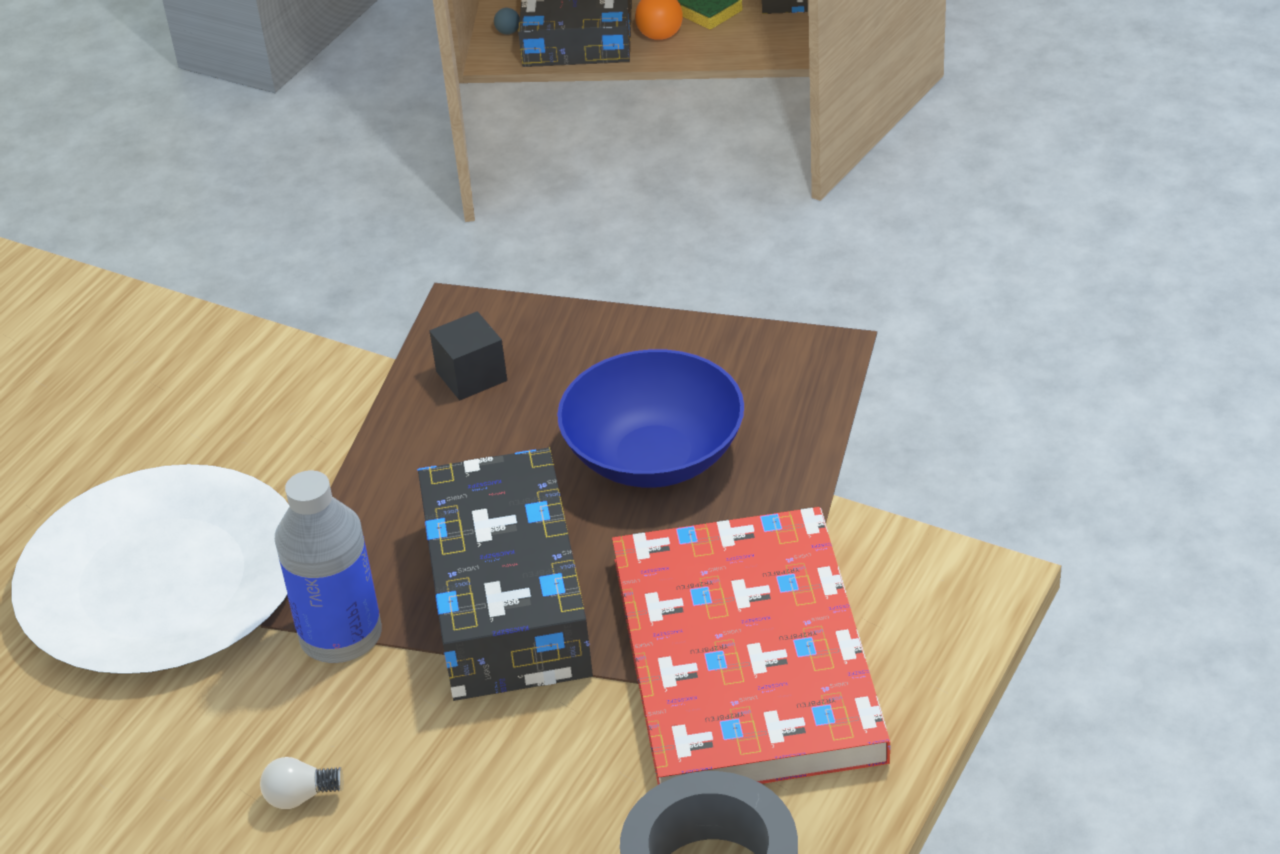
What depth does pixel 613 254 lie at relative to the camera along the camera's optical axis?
116.51 inches

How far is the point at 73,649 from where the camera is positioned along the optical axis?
160.3 cm

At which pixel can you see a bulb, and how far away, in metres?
(297, 782), 1.484 metres

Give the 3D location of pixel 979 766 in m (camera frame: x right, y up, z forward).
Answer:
(0.348, -0.348, 2.282)

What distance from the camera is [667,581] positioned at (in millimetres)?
1602

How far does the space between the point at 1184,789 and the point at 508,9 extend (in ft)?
5.417

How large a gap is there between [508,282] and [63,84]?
0.881 m

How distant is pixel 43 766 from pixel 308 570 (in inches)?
9.08

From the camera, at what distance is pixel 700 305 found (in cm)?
286.8

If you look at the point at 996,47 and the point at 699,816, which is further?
the point at 996,47

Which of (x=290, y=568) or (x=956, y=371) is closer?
(x=290, y=568)

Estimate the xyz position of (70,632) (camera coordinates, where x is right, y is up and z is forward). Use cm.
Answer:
(-41.4, -14.9, 162.0)

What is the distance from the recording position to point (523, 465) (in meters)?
1.649

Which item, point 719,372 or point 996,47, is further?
point 996,47

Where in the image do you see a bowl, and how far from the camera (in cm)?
(651,416), 176.4 cm

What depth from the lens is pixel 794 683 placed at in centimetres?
152.3

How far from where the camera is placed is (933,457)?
262.8 centimetres

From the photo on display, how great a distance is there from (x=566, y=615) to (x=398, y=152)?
5.709 ft

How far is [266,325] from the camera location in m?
1.893
